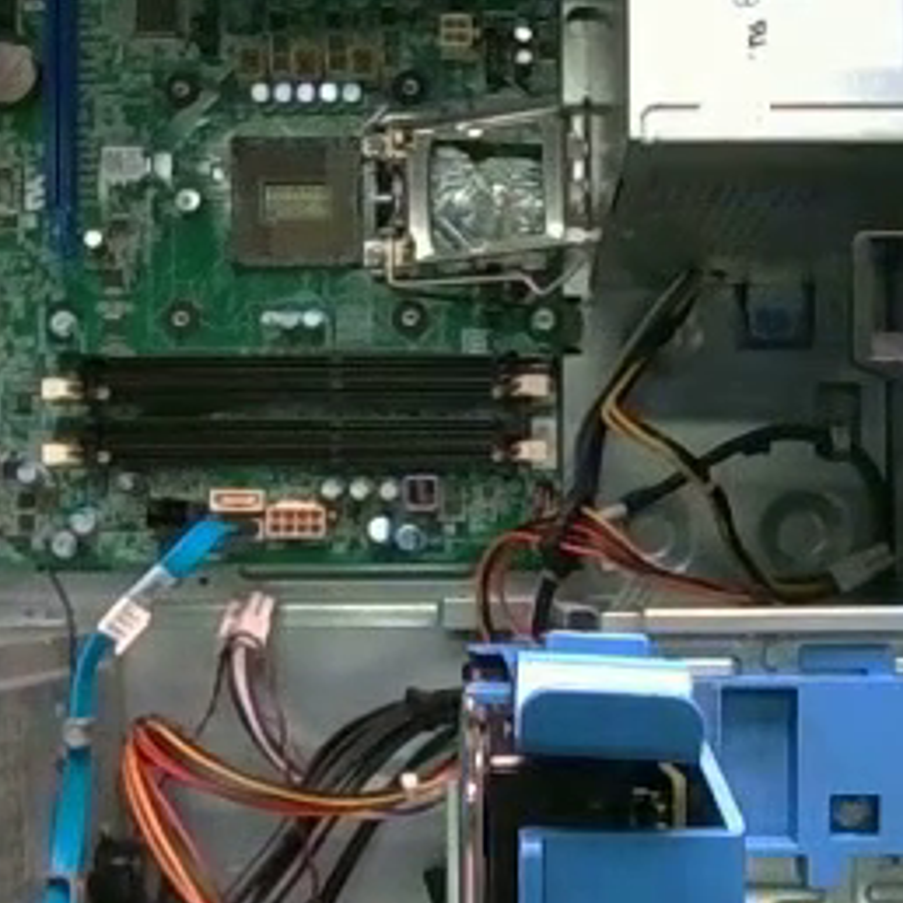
> Camera-to-small square chip at (299, 218) range in meters?
Approx. 0.45 m
> Check whether the small square chip at (299, 218) measures more than 0.02 m from side to side. (yes/no)
Yes
